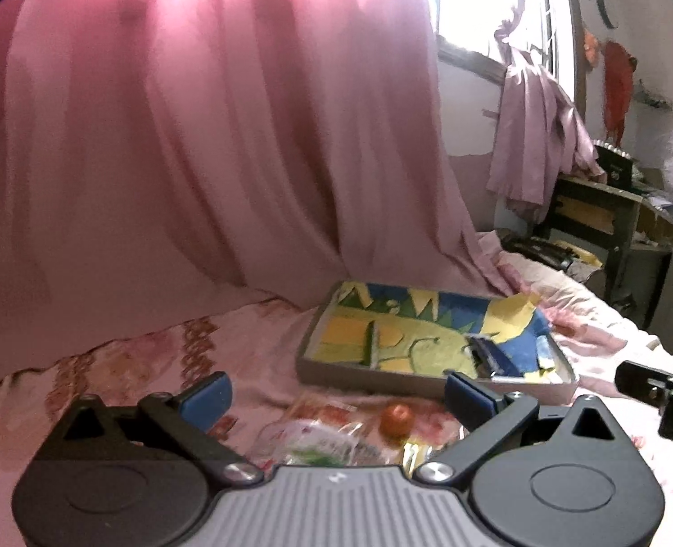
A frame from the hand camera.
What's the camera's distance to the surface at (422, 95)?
0.565 m
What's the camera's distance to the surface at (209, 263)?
0.567 m
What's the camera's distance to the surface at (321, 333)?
0.476 m
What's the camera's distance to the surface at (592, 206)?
0.782 m
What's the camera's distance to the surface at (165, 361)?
0.378 m
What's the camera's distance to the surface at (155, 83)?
0.380 m
